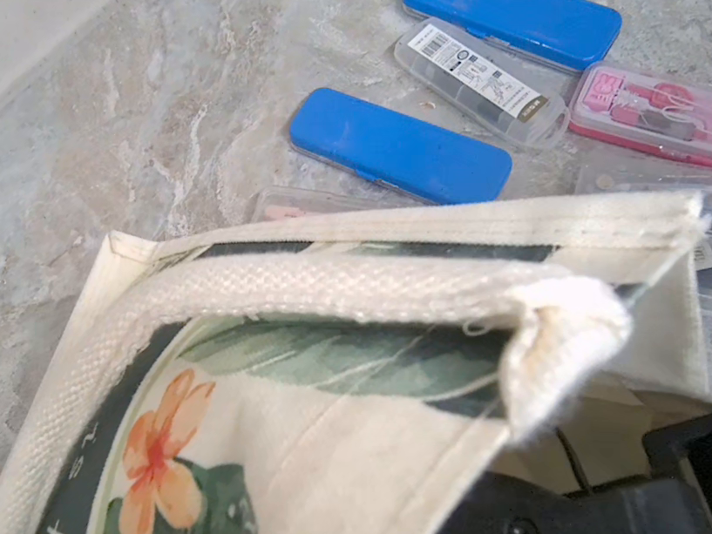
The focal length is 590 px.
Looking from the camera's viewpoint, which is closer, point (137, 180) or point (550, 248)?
point (550, 248)

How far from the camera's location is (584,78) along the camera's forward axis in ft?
1.522

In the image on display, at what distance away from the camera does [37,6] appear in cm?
52.1

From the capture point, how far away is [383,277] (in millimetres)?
104

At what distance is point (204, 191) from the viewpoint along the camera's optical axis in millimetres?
449

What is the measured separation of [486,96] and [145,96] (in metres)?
0.275

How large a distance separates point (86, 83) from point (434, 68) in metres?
0.297

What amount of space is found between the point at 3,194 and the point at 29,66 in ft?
0.434

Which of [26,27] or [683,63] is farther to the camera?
[26,27]

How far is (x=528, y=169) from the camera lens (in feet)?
1.449

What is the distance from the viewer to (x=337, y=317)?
4.24 inches

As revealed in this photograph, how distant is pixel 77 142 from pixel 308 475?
1.553 ft

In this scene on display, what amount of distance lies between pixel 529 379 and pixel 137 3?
57.6 centimetres

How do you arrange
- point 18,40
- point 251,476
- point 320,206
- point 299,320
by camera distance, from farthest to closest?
point 18,40
point 320,206
point 299,320
point 251,476

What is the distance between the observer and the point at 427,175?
43.3cm

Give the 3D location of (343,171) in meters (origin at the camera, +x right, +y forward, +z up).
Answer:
(-0.013, 0.450, 0.063)

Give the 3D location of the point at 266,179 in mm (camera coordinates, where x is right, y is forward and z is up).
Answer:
(-71, 450, 59)

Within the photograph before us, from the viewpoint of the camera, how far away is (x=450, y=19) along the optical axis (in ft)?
1.658

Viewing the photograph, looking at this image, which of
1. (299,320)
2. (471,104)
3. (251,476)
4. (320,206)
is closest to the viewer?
(251,476)

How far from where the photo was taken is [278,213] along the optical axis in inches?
17.07

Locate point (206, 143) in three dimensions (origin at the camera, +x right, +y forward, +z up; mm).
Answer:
(-123, 471, 90)

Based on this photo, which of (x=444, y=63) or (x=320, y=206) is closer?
(x=320, y=206)

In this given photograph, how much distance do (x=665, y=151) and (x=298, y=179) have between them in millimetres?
247
